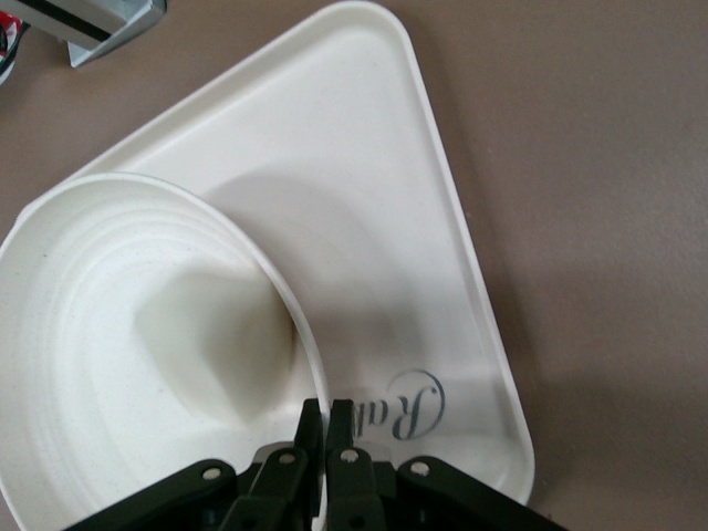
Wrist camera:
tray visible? yes
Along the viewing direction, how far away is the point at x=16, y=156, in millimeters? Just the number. 326
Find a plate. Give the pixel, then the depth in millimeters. x=99, y=343, 205 millimetres
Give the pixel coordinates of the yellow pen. no yellow pen visible
